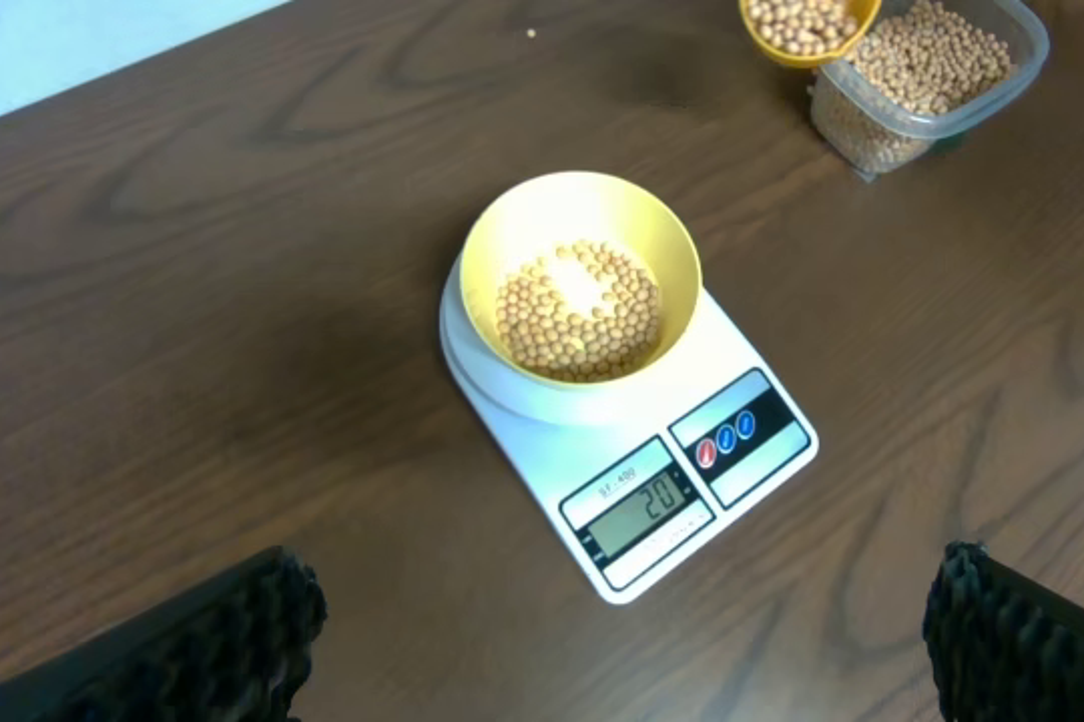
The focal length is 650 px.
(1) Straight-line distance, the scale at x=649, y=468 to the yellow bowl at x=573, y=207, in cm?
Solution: Approx. 14.8 centimetres
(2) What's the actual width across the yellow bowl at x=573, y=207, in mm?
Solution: Approx. 117 millimetres
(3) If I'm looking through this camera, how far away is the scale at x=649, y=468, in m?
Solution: Approx. 0.353 metres
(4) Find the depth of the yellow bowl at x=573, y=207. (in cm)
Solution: Approx. 35.8 centimetres
